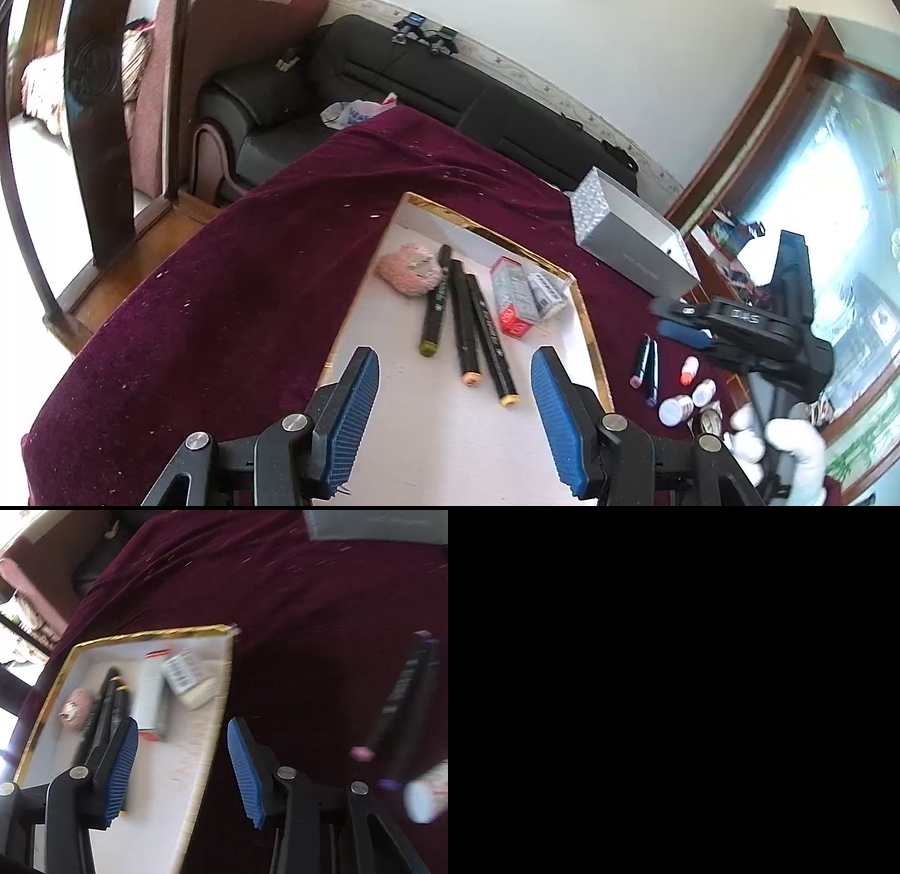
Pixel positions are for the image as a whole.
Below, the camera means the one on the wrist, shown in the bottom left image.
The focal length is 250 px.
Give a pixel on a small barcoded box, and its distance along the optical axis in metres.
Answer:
[188,674], 0.223 metres

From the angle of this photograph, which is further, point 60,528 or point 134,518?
point 134,518

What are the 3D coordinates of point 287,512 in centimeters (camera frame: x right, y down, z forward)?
(12.5, -30.4, 35.5)

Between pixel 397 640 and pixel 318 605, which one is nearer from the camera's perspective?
pixel 397 640

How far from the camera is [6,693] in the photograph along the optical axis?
52.4cm

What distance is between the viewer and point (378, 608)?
0.755 feet

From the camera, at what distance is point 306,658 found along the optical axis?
234 mm

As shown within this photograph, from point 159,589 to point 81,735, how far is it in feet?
0.81

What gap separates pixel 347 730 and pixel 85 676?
0.32 metres

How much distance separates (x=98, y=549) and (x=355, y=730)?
4.934 feet

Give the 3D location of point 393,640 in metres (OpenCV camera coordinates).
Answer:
(0.173, -0.045, 0.211)

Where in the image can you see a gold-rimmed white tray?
(219, 696)

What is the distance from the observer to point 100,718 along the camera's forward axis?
10.30 inches

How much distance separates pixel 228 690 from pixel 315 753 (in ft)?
0.33

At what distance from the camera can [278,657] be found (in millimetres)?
244

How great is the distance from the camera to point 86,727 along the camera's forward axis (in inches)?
10.12

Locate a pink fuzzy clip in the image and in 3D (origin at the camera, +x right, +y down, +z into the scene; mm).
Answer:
(78, 708), at (-164, 23, 259)

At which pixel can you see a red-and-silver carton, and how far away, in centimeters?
[151,696], 23.3 centimeters

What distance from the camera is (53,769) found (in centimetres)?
25.6

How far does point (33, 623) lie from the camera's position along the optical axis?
1126mm

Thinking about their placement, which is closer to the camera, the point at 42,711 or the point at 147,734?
the point at 147,734
